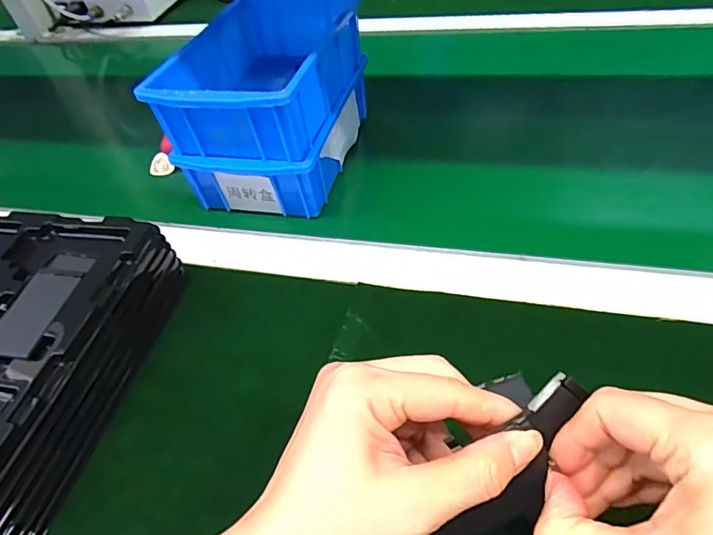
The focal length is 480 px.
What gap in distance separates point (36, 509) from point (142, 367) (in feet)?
0.336

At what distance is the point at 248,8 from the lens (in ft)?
1.635

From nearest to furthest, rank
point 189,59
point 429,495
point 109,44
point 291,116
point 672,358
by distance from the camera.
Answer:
1. point 429,495
2. point 672,358
3. point 291,116
4. point 189,59
5. point 109,44

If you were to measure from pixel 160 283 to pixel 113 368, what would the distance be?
72 mm

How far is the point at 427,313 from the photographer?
0.350 m

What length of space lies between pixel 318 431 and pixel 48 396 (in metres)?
0.190

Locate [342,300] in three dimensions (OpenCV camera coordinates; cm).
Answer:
(-1.0, 2.5, 36.6)

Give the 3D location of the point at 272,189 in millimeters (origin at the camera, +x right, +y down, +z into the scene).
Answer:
(-72, -68, 421)

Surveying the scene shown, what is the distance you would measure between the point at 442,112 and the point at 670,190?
24.7 centimetres

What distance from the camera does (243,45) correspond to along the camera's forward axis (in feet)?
1.646

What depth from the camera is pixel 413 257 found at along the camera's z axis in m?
0.389

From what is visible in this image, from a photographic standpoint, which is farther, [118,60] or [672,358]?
[118,60]

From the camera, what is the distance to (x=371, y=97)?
0.526 metres

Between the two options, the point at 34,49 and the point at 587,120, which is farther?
the point at 34,49

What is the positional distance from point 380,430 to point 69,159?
0.813 m

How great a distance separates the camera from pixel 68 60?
849 millimetres

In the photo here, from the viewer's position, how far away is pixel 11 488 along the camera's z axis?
0.852ft

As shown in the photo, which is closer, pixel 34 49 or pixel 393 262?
pixel 393 262

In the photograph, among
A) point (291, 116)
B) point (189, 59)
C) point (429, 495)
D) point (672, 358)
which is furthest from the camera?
point (189, 59)

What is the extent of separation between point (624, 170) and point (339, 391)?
44.9cm

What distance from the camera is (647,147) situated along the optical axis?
1.591 ft

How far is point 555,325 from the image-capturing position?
1.092 ft

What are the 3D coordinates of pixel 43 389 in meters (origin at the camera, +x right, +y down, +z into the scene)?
(-0.181, 0.071, 0.284)
